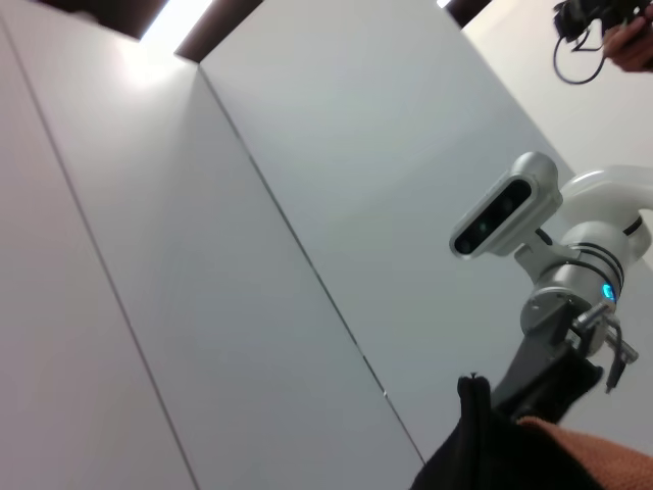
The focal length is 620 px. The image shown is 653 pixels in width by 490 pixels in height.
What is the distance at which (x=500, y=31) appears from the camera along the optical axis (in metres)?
3.04

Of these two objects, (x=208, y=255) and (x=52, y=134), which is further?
(x=208, y=255)

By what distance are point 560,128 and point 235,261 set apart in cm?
224.7

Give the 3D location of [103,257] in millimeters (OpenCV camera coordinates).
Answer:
(-234, 10, 678)

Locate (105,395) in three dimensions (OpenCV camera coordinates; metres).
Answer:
(-0.197, 0.136, 0.578)

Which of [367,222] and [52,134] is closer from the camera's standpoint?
[52,134]

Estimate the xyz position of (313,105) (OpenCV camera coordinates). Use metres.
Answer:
(-0.010, -0.245, 1.067)

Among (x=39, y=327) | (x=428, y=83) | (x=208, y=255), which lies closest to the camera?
(x=39, y=327)

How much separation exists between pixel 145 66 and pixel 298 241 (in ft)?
1.23

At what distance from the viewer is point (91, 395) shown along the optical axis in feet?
1.85

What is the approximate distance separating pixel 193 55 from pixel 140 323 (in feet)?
9.96

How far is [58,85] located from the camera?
0.79 meters

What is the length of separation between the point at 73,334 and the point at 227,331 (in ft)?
0.71

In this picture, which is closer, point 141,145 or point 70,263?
point 70,263

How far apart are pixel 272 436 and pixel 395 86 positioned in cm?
58.2

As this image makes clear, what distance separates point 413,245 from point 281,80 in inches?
15.54

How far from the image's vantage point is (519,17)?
2980mm

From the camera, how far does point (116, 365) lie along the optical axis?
60.8 cm

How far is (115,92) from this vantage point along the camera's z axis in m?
0.89

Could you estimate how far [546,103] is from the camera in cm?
279.5

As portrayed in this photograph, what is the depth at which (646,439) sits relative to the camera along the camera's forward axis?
30.68 inches

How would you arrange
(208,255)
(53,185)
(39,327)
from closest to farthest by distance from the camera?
(39,327)
(53,185)
(208,255)

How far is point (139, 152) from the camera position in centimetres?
85.0
